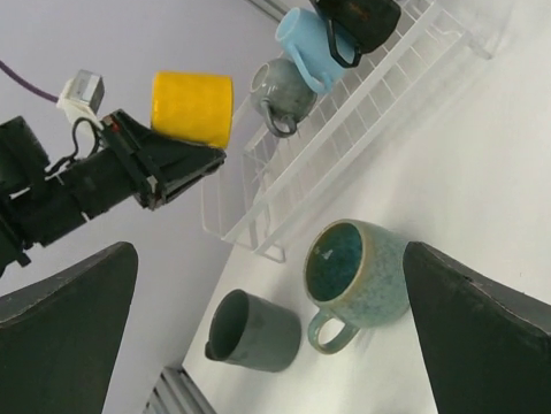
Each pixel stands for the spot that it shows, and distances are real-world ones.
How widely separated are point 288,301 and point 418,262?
516mm

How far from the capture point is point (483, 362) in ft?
0.310

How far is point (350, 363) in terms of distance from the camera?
0.499 meters

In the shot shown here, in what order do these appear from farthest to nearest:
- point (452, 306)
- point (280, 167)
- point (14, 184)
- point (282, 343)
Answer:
point (280, 167) > point (282, 343) > point (14, 184) > point (452, 306)

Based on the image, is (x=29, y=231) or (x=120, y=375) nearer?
(x=29, y=231)

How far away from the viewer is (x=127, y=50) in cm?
77.5

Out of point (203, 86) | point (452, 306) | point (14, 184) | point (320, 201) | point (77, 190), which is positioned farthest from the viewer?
point (320, 201)

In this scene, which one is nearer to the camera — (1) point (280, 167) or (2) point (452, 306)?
(2) point (452, 306)

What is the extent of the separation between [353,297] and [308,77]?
1.157 ft

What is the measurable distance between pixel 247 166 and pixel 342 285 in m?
0.402

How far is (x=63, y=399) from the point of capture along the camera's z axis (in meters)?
0.101

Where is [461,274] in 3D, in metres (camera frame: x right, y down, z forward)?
(0.046, 0.017, 0.111)

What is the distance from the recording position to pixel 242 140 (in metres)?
0.880

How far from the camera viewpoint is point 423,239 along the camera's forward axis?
1.589 feet

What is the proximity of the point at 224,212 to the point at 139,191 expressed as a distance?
0.235m

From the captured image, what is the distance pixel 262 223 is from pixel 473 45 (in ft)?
1.339

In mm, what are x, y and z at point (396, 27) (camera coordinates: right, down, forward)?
(175, -260, 637)

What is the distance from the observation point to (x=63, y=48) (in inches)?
28.64

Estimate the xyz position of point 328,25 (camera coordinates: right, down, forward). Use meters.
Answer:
(0.073, -0.248, 0.606)

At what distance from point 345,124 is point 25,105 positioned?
0.508 meters

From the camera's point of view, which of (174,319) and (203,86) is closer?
(203,86)

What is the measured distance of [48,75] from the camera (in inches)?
28.42

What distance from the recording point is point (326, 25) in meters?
0.613
